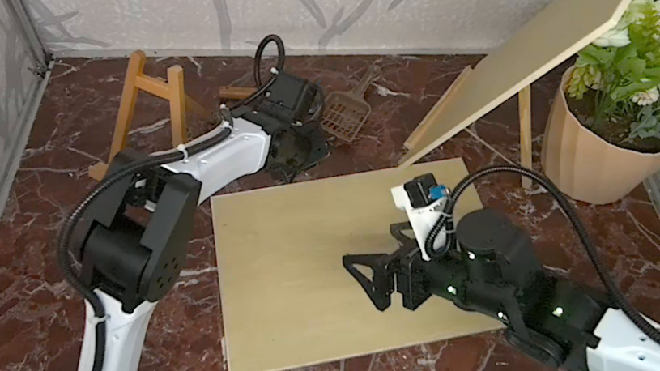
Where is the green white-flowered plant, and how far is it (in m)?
(630, 71), 0.840 m
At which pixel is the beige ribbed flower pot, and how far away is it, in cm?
(578, 164), 93.2 cm
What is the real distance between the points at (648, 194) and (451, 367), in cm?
48.5
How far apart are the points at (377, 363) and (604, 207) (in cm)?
47.1
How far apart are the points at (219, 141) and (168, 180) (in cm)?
9.1
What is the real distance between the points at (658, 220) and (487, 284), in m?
0.560
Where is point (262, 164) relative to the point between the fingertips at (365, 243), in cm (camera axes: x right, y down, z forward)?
-13.2, -10.5, -2.2
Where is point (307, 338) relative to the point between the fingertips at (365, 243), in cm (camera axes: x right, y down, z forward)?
-7.4, 15.6, 8.6
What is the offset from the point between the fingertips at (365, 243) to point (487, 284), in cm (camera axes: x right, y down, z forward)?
10.6, 0.5, -16.2
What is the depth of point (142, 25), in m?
1.218
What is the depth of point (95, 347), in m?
0.599
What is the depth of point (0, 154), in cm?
113.0
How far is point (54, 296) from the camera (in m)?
0.913
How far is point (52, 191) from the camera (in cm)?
103.3
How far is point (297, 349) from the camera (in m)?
0.852
